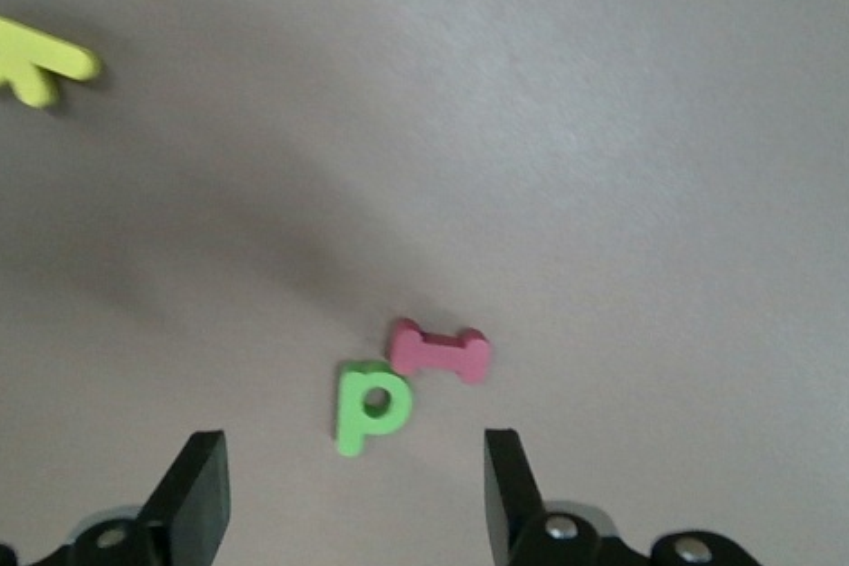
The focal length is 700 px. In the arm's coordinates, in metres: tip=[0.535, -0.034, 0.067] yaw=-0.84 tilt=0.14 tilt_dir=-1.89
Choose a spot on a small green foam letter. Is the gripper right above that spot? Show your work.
Small green foam letter: pixel (363, 415)
Where the gripper would land: (350, 330)
Error right in the picture: about 0.003 m
Error up in the picture: about -0.028 m
Picture right, in the arm's axes = (cos(yaw), sin(yaw)) = (cos(-0.84), sin(-0.84)) = (0.667, -0.745)
Picture up, in the arm's axes = (-sin(yaw), cos(yaw)) = (0.745, 0.667)
Move = error right * picture right + error up * picture up = 0.003 * (0.667, -0.745) + (-0.028) * (0.745, 0.667) = (-0.019, -0.021) m
Target = tip + move = (0.535, -0.034) + (-0.019, -0.021) = (0.516, -0.055) m
Distance to move = sqrt((-0.019)^2 + (-0.021)^2) = 0.028 m
Lined up (within 0.02 m)? 0.028 >= 0.02, so no
